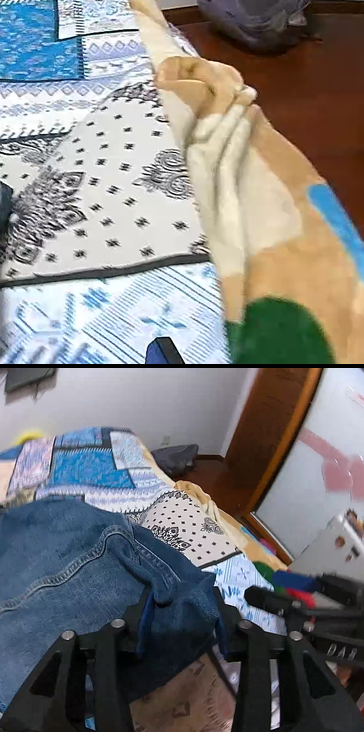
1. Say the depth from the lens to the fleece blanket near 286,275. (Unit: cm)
21.5 cm
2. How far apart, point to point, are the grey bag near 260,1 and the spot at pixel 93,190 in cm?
128.7 cm
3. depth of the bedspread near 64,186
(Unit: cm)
25.2 cm
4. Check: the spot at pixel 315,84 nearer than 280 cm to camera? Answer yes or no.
Yes
